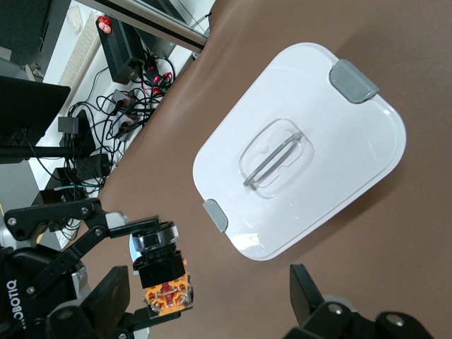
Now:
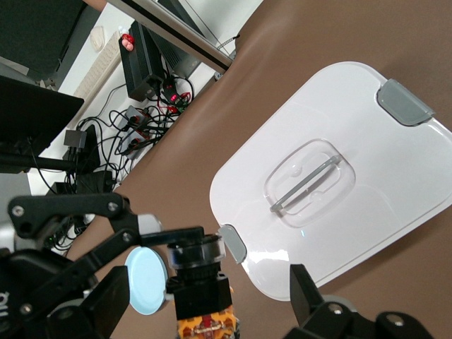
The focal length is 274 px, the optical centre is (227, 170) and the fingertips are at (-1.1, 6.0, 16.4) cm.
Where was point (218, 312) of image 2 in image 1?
[173, 280]
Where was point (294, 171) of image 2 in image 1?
[263, 149]
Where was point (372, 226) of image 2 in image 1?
[329, 193]
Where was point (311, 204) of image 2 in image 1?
[279, 177]
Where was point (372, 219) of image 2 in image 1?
[329, 188]
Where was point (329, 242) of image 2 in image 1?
[295, 209]
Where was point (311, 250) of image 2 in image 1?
[281, 216]
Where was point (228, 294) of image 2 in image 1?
[181, 266]
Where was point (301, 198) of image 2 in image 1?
[270, 172]
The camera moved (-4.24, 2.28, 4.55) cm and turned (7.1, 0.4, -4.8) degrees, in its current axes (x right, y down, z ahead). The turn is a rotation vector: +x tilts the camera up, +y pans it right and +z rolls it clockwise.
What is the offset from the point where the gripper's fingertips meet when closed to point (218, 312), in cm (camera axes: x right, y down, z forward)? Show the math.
Match in image 1: (173, 280)
Lens distortion: small
With the camera's turn undone = (173, 280) rotated by (-7.1, -0.4, 4.8) degrees = (157, 316)
Shift in x = 157 - 218 = -61 px
Pixels from centre = 157 - 227 = -70 px
Depth = (focal length * move right - pixels from centre * move ahead) / shift = (274 * (-4.24) - (-70) * 4.55) / (-61) = (-1161.76 - (-318.5)) / (-61) = -843.26 / (-61) = 13.8 cm
Right of the camera = (x - centre x) * depth / focal length = (218 - 227) * 13.8 / 274 = -0.5 cm
Down from the camera = (y - centre y) * depth / focal length = (312 - 170) * 13.8 / 274 = 7.2 cm
Offset = (right, down, depth) - fingertips = (-0.5, 7.2, 13.8) - (-1.1, 6.0, 16.4) = (0.6, 1.2, -2.6) cm
Would closing now pinch that exact spot? maybe
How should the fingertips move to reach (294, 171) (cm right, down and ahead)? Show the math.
Match in image 1: (263, 149)
Lens distortion: small
With the camera's turn undone = (263, 149) rotated by (-7.1, -0.4, 4.8) degrees = (261, 186)
Shift in x = 261 - 294 = -33 px
Pixels from centre = 261 - 227 = 34 px
Depth = (focal length * move right - pixels from centre * move ahead) / shift = (274 * (-4.24) - 34 * 4.55) / (-33) = (-1161.76 - 154.7) / (-33) = -1316.46 / (-33) = 39.9 cm
Right of the camera = (x - centre x) * depth / focal length = (294 - 227) * 39.9 / 274 = 9.8 cm
Down from the camera = (y - centre y) * depth / focal length = (171 - 170) * 39.9 / 274 = 0.1 cm
Offset = (right, down, depth) - fingertips = (9.8, 0.1, 39.9) - (-1.1, 6.0, 16.4) = (10.9, -5.9, 23.5) cm
Would closing now pinch that exact spot? no
